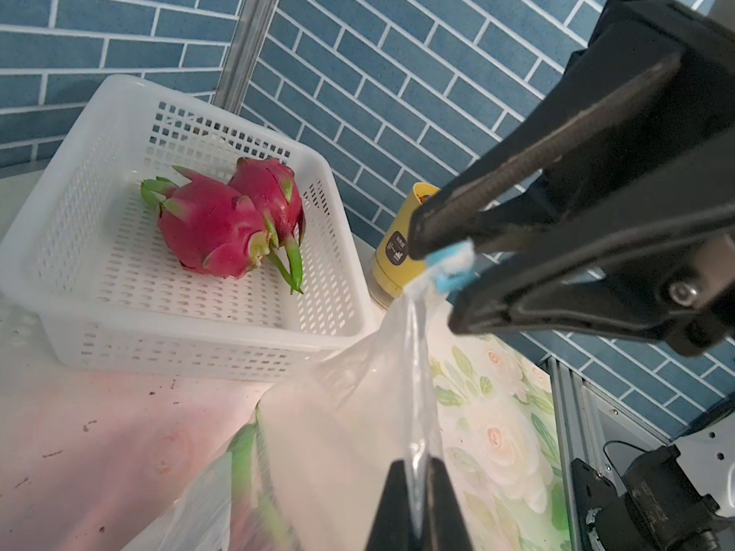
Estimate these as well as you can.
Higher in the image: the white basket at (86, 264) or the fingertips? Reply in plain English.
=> In the image, the white basket at (86, 264) appears higher than the fingertips.
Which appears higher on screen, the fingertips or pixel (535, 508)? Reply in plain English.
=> The fingertips are higher in the photo.
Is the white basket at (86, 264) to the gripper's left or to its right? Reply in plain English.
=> Aligning the TCP with the white basket at (86, 264) requires a shift to the left.
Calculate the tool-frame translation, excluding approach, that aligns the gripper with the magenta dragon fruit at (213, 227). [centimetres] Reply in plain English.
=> Aligning the claw with the magenta dragon fruit at (213, 227) in the gripper's own frame takes 19.1 centimetres to the left and 7.8 centimetres down.
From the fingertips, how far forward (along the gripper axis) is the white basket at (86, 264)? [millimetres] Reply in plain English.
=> Only counting the approach direction, the white basket at (86, 264) is forward of the fingertip plane by 259 millimetres.
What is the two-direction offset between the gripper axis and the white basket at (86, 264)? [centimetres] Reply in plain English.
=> The sideways and vertical offset from the gripper's axis to the white basket at (86, 264) is 30.3 centimetres to the left and 10.1 centimetres down.
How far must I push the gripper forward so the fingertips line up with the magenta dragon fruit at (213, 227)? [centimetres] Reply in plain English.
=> For the fingertips to be even with the magenta dragon fruit at (213, 227), the arm must advance 28.4 centimetres.
